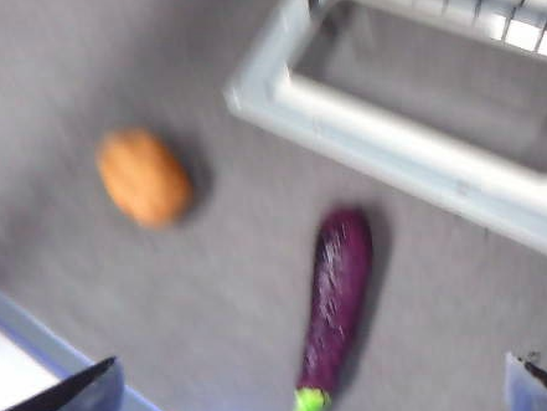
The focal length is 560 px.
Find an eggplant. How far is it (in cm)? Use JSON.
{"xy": [344, 243], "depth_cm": 41.6}
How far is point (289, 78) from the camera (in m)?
0.444
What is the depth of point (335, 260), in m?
0.416
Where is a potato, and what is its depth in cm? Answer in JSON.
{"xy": [145, 181], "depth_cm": 45.0}
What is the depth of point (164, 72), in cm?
52.7
